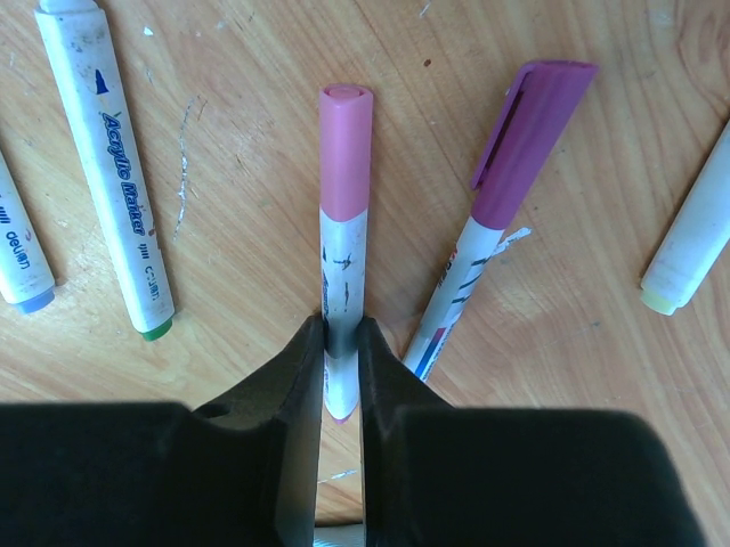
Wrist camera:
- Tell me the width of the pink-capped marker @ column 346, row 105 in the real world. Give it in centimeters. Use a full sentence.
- A gripper closing on the pink-capped marker @ column 346, row 105 needs an opening of about 1.2 cm.
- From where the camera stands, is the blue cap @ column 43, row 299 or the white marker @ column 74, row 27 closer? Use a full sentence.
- Of the blue cap @ column 43, row 299 and the white marker @ column 74, row 27, the lower depth value goes to the white marker.
